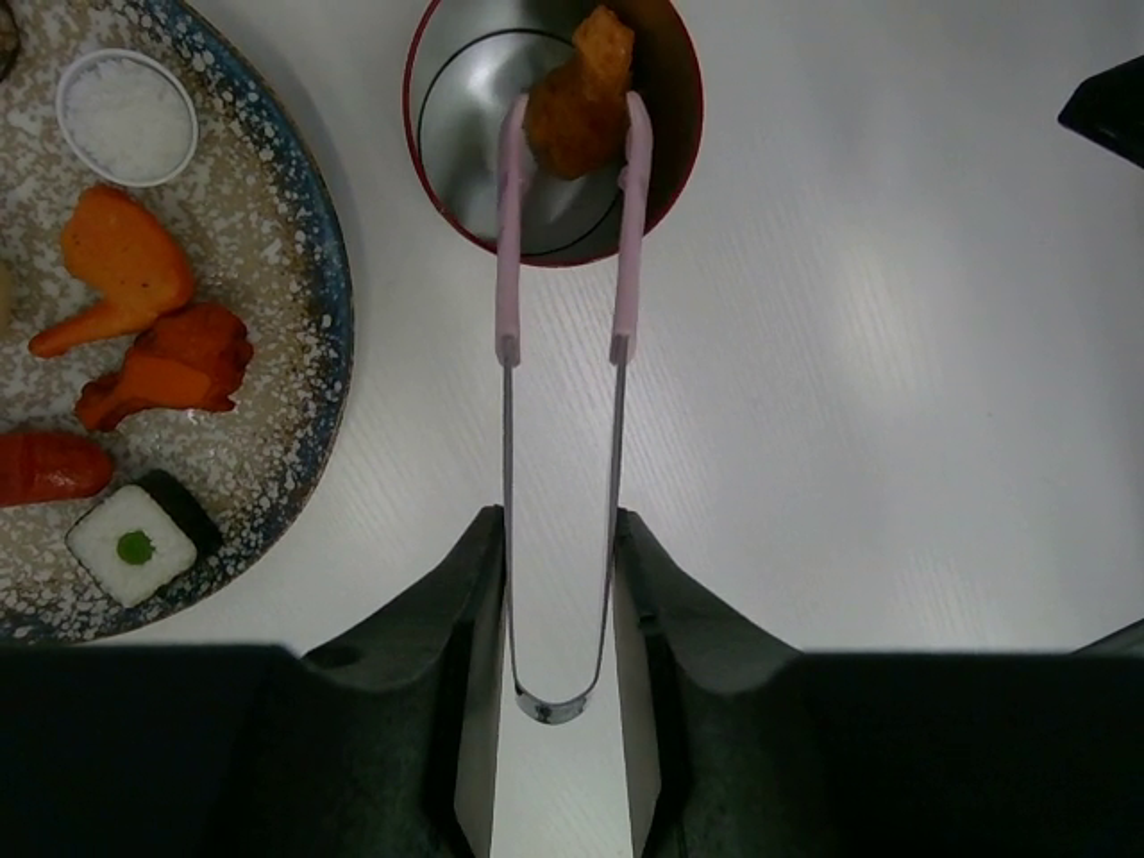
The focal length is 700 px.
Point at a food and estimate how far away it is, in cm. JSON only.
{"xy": [120, 251], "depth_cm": 24.1}
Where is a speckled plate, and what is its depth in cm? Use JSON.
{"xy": [247, 210], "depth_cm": 26.5}
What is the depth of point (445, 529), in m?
0.32
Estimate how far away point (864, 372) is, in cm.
33.6
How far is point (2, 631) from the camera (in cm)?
28.5
